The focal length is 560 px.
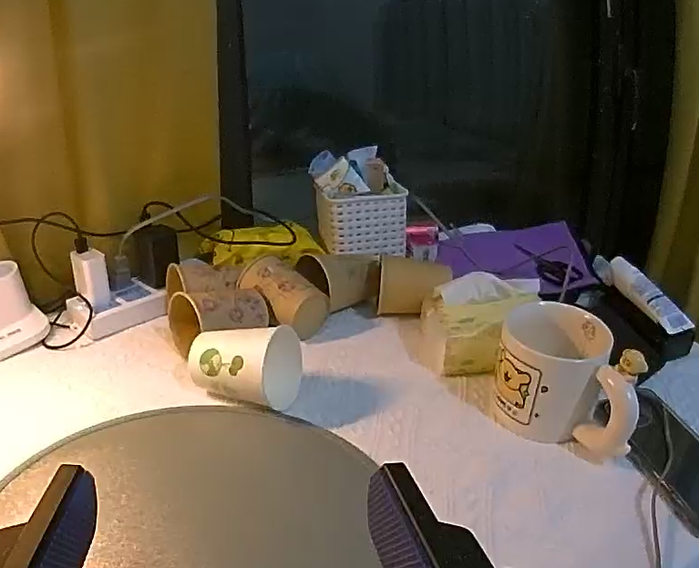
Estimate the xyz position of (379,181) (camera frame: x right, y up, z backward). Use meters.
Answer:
(0.039, 0.124, -0.680)

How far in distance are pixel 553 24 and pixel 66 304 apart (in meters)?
1.146

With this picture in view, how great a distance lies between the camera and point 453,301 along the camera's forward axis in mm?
531

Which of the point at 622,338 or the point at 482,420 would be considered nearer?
the point at 482,420

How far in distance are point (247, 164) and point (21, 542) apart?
26.58 inches

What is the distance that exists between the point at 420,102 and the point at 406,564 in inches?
38.46

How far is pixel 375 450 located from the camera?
16.67 inches

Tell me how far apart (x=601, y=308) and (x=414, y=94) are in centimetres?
54.6

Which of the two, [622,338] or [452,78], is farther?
[452,78]

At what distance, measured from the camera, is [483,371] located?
0.519 meters

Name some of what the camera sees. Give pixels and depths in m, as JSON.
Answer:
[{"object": "bear mug", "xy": [549, 373], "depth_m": 0.408}, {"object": "mat", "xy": [203, 551], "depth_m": 0.318}, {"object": "phone", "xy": [695, 469], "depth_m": 0.380}]

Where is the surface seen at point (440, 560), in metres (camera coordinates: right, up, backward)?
(0.017, -0.045, -0.085)

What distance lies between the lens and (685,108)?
0.918 metres

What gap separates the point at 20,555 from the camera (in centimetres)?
7.4

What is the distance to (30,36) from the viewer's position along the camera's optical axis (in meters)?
0.502

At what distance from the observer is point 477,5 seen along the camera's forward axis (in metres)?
0.995

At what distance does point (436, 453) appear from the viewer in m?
0.424
